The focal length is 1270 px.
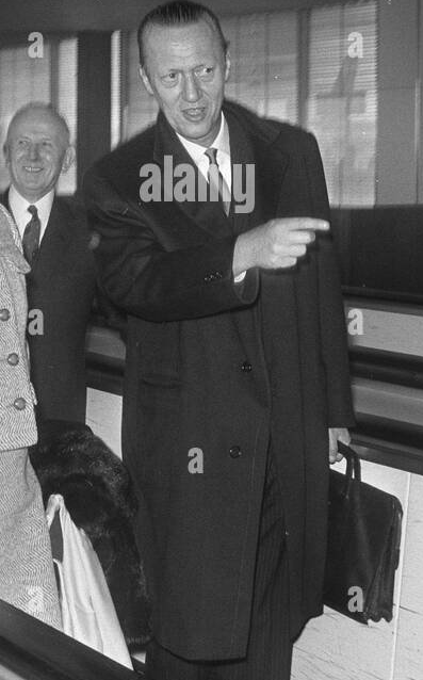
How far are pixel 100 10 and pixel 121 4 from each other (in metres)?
0.47

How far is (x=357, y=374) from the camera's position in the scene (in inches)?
119

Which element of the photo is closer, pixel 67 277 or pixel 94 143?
pixel 67 277

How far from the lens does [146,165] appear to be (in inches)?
93.8

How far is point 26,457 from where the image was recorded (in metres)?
2.05

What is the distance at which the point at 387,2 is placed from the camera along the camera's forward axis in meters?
13.1

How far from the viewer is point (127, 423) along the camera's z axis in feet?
7.97

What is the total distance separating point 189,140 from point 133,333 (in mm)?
385

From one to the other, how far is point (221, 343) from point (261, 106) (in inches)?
593

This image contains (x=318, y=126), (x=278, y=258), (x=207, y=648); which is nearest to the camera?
(x=278, y=258)

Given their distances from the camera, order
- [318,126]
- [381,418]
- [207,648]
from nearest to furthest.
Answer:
[207,648] → [381,418] → [318,126]

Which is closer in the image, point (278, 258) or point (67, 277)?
point (278, 258)

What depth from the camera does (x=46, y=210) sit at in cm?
318

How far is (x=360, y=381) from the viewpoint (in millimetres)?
2952

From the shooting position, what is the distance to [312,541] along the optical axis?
2.40 m

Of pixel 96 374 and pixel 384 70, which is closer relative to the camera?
pixel 96 374

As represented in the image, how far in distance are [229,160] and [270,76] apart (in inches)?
573

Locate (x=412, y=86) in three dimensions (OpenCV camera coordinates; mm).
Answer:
(2102, -2638, 13140)

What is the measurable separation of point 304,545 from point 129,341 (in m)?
0.51

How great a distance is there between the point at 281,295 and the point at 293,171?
24 cm

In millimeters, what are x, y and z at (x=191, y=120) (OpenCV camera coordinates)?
(-38, -409, 2355)

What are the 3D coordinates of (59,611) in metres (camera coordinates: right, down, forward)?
(-0.26, 0.45, 2.18)

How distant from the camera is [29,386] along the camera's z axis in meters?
2.01
